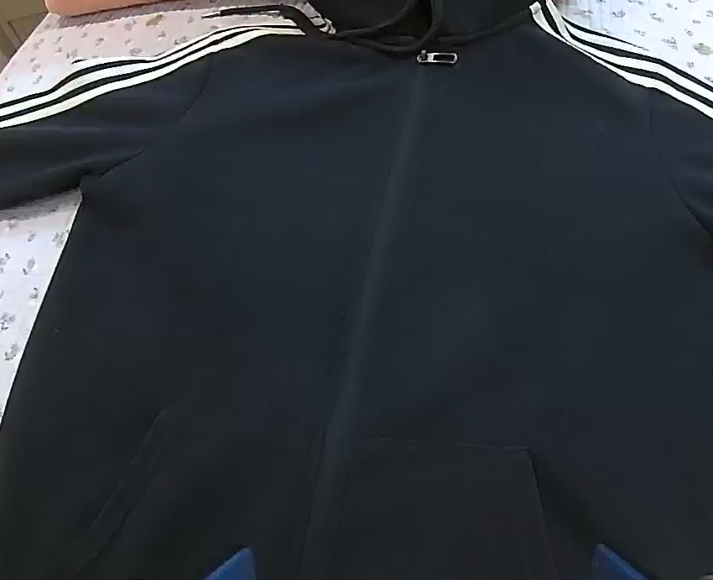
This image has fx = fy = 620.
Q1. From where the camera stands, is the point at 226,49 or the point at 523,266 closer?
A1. The point at 523,266

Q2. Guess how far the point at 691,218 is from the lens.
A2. 416 mm

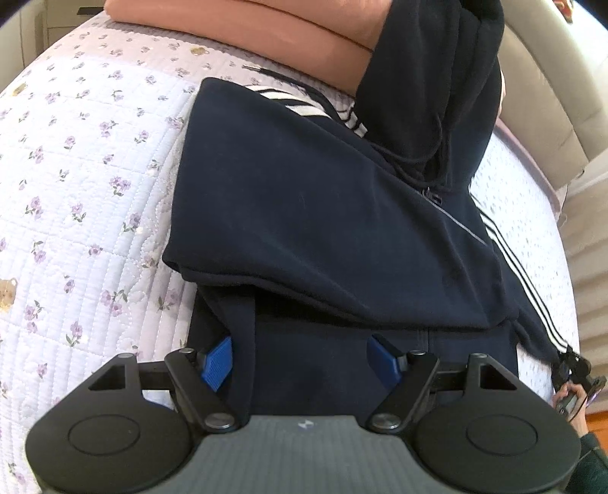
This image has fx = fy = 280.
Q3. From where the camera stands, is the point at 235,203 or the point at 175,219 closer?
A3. The point at 175,219

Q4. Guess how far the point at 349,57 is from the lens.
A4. 282 mm

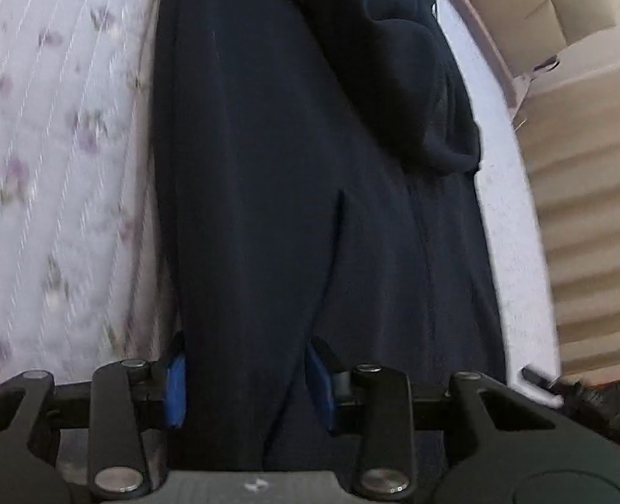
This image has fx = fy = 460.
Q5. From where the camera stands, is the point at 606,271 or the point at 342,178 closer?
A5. The point at 342,178

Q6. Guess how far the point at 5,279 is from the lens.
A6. 98 mm

